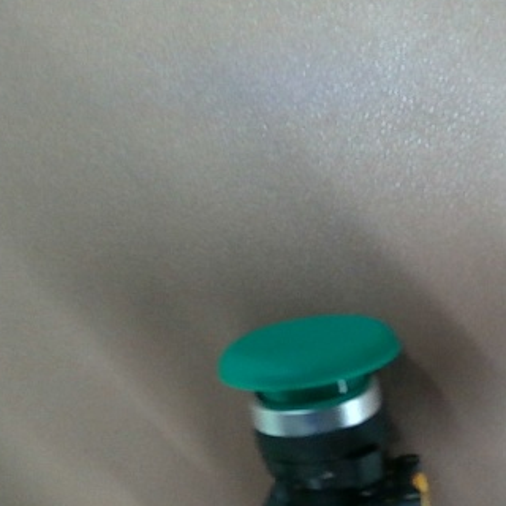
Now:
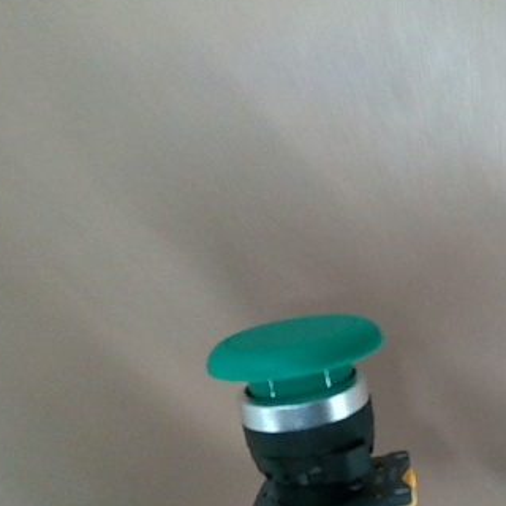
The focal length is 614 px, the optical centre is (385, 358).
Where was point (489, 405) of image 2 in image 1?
[484, 358]
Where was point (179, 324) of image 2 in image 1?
[38, 212]
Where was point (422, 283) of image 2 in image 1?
[402, 171]
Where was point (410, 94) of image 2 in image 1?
out of view
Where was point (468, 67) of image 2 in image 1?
out of view
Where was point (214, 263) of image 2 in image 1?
[94, 119]
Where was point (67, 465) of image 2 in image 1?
out of view
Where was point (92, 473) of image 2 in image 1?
out of view
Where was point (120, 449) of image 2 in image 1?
out of view
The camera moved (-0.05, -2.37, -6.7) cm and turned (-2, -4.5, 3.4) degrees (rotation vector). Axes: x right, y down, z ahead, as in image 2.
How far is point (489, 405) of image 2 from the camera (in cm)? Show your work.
Match in image 1: (484, 358)
Lens distortion: small
Without the rotation = (484, 358) rotated by (2, 4.5, -3.4) degrees = (533, 329)
Disparity in y = 329 - 405 = -76 px
Pixels from centre = 329 - 358 = -29 px
Depth = (focal length * move down - pixels from centre * move ahead) / disparity = (614 * (-2.37) - (-29) * (-6.7)) / (-76) = (-1455.18 - 194.3) / (-76) = -1649.48 / (-76) = 21.7 cm
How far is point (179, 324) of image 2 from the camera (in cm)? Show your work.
Match in image 1: (38, 212)
Lens distortion: small
Without the rotation = (38, 212) rotated by (2, 4.5, -3.4) degrees = (88, 214)
Disparity in y = 214 - 324 = -110 px
Pixels from centre = 214 - 358 = -144 px
Depth = (focal length * move down - pixels from centre * move ahead) / disparity = (614 * (-2.37) - (-144) * (-6.7)) / (-110) = (-1455.18 - 964.8) / (-110) = -2419.98 / (-110) = 22.0 cm
